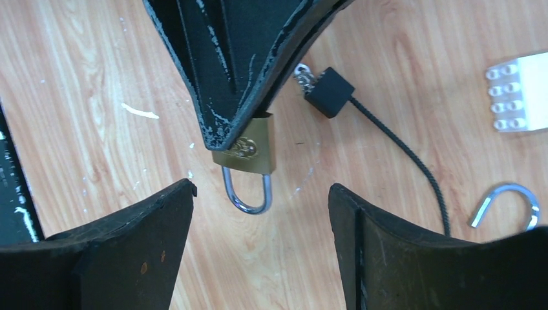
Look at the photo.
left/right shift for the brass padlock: left by 0.5 cm
